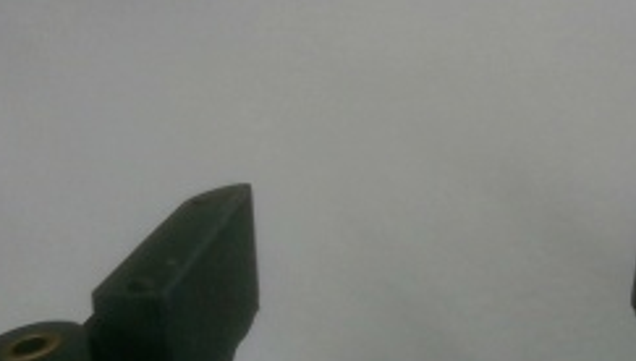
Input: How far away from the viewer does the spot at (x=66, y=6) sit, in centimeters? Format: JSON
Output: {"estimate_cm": 28.3}
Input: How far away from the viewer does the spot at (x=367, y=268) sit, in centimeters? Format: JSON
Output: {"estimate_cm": 18.6}
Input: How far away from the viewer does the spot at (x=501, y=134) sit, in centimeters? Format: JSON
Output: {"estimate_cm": 21.2}
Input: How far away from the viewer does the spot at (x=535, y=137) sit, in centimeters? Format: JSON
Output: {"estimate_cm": 21.0}
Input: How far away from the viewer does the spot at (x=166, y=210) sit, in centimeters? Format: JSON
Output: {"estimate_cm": 20.8}
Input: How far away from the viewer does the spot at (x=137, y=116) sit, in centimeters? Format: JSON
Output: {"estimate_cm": 23.7}
